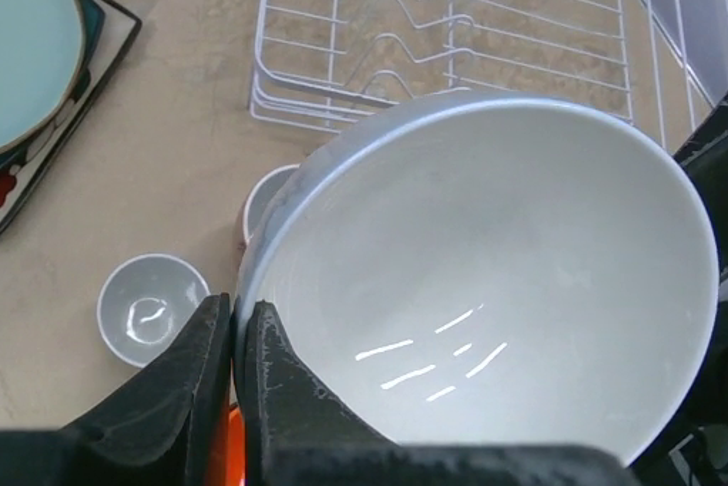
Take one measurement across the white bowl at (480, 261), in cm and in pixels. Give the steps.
True size ≈ 11.3 cm
Edges: (248, 251), (716, 292)
Apparent size = sqrt((716 - 248)^2 + (292 - 251)^2) = 470 px
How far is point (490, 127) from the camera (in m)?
0.140
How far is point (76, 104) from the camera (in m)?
0.458
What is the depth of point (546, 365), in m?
0.175
